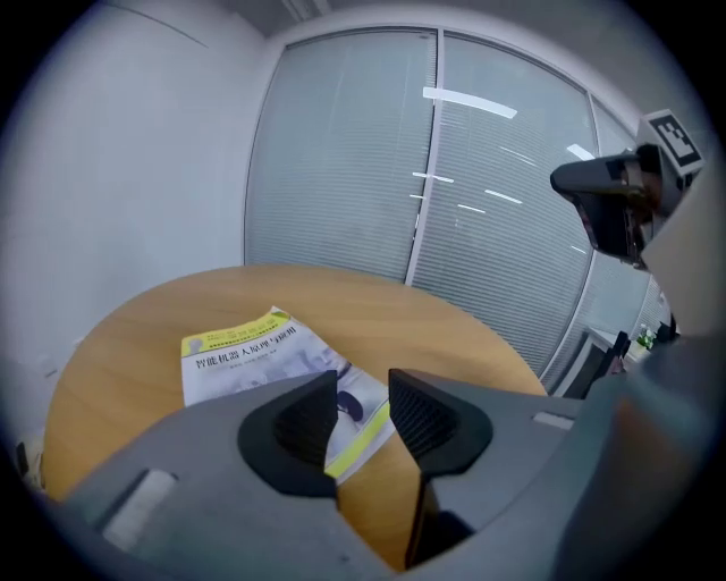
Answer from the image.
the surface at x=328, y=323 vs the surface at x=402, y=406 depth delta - 26.6 centimeters
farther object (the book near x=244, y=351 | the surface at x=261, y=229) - The surface at x=261, y=229
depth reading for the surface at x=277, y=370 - 19.6 centimeters
